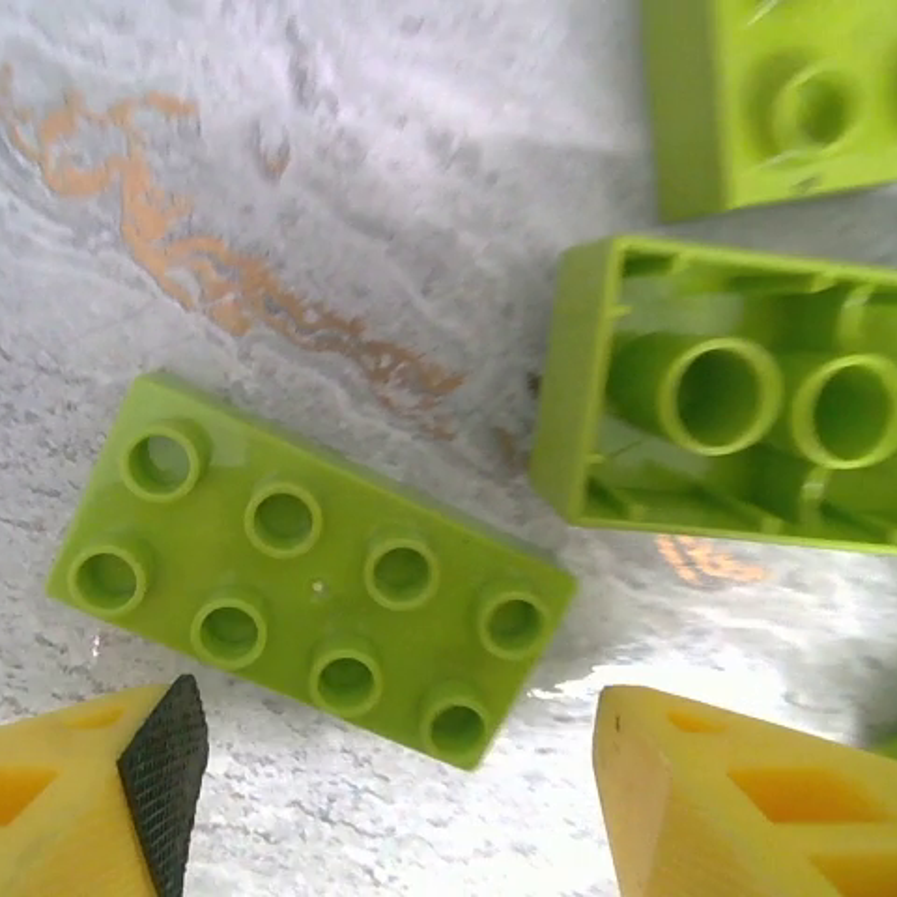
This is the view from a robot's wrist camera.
From the camera's perspective, does the hand sit right or left of the green brick at (791, 98)?
left
To get the lime green lego at (227, 541) to the green brick at (791, 98), which way does it have to go in the frame: down or up?
up
If we want the gripper farther from the lime green lego at (227, 541), do we nudge it right or left?
right
